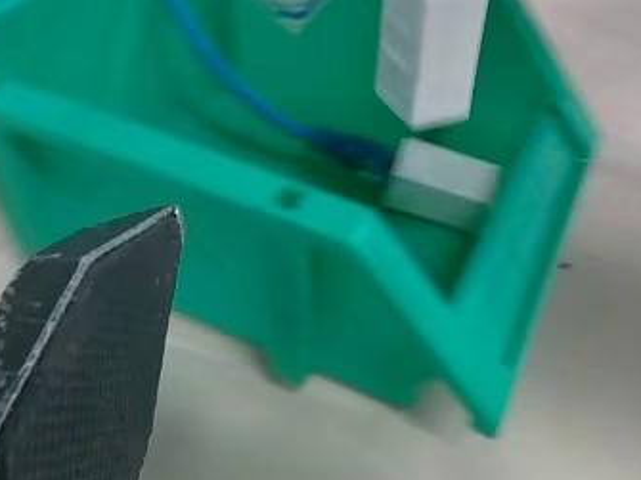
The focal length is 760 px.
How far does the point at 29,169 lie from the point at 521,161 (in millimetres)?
133

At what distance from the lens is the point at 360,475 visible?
0.19 m

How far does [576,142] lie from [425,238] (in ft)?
0.18

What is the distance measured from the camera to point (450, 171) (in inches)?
9.19

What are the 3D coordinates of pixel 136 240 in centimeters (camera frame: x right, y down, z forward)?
(-2.0, 0.0, 8.6)

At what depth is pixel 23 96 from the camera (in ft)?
0.61

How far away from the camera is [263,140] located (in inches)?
10.06

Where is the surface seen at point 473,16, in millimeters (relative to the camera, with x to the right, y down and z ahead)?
(34, -50, 163)

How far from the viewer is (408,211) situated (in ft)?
0.79

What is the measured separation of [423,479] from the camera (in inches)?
7.33

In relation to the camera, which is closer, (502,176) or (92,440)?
(92,440)

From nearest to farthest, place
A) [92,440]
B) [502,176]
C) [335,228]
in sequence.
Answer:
[92,440] → [335,228] → [502,176]

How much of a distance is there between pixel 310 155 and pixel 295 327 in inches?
3.19

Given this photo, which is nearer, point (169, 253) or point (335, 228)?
point (169, 253)

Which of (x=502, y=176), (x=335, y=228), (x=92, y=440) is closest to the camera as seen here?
(x=92, y=440)

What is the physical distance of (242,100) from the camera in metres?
0.26

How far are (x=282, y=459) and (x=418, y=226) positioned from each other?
86mm

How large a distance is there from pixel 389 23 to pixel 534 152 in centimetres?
6.1

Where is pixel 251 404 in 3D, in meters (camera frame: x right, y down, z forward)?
(-0.018, 0.043, 0.201)

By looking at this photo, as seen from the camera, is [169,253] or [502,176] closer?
[169,253]

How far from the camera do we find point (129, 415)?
83mm

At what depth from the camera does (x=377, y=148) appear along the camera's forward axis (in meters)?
0.25

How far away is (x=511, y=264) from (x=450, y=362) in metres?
0.04
